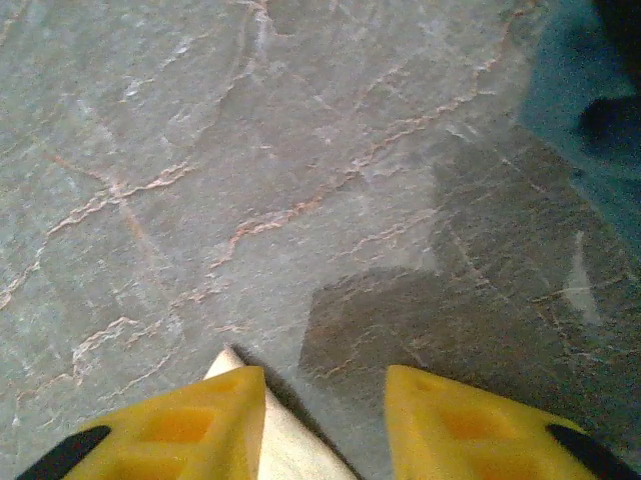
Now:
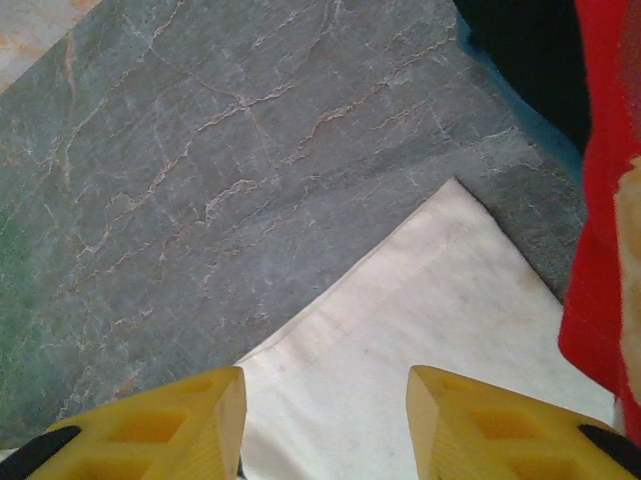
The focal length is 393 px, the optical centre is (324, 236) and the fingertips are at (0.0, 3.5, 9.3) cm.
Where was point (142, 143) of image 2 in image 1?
out of view
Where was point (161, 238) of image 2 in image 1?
[13, 392]
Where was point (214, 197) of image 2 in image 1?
[84, 340]
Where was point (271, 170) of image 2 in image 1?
[168, 308]
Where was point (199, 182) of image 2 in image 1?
[60, 314]
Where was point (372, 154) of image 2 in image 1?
[338, 300]
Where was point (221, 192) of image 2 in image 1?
[94, 334]
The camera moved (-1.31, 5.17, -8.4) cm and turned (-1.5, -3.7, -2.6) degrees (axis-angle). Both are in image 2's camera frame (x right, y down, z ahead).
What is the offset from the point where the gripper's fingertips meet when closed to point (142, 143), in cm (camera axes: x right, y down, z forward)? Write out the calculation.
Same point in image 1: out of view, so can't triangulate
Estimated depth ≈ 24.6 cm
Right of the camera = (x − centre x) × depth / focal length = (142 − 324) × 24.6 / 393 = -11.4 cm
Down from the camera = (y − centre y) × depth / focal length = (143 − 236) × 24.6 / 393 = -5.8 cm
Offset = (right, down, depth) − fingertips = (-11.4, -5.8, 24.6) − (0.0, 3.5, 9.3) = (-11.4, -9.3, 15.3) cm
Would closing now pinch that exact spot? no
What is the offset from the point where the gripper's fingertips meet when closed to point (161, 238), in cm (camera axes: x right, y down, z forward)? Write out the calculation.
Same point in image 1: (13, 392)
Lens distortion: small
Corrected for the turn = (13, 392) rotated by (1.5, 3.7, 2.6) degrees = (49, 360)
Parallax in y = 360 − 238 = 122 px
Pixels from centre = 360 − 236 = 124 px
Depth = (focal length × move down − pixels from centre × move ahead) / parallax = (393 × 5.17 − 124 × (-8.4)) / 122 = (2031.81 − (-1041.6)) / 122 = 3073.41 / 122 = 25.2 cm
Right of the camera = (x − centre x) × depth / focal length = (161 − 324) × 25.2 / 393 = -10.5 cm
Down from the camera = (y − centre y) × depth / focal length = (238 − 236) × 25.2 / 393 = 0.1 cm
Offset = (right, down, depth) − fingertips = (-10.5, 0.1, 25.2) − (0.0, 3.5, 9.3) = (-10.5, -3.4, 15.9) cm
Would closing now pinch that exact spot? no
